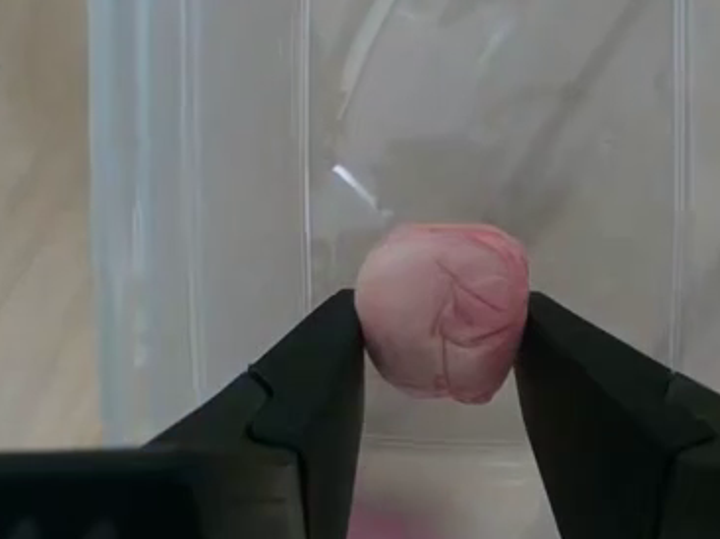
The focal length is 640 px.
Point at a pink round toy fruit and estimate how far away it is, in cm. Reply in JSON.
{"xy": [439, 311], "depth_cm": 9.2}
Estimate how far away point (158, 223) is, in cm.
14.2
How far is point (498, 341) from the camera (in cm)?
9.2
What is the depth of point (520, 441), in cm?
13.9
